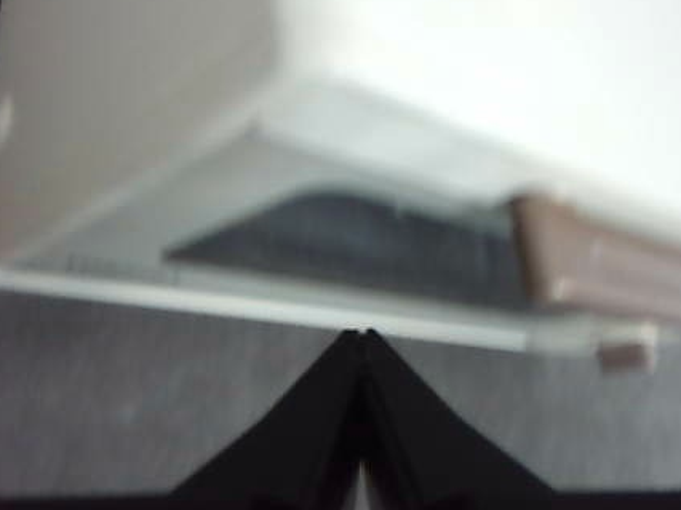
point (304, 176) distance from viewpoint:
16.5 cm
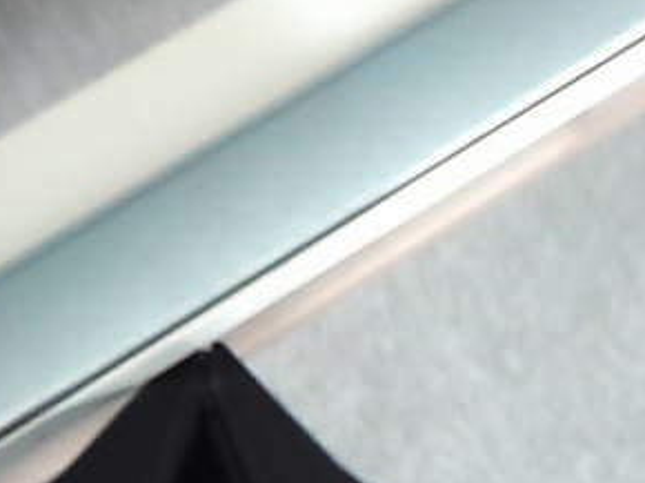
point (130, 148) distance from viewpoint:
13.5 cm
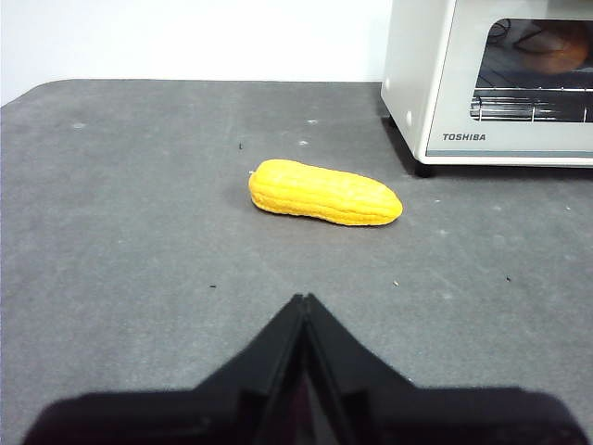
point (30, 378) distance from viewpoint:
23.5 cm
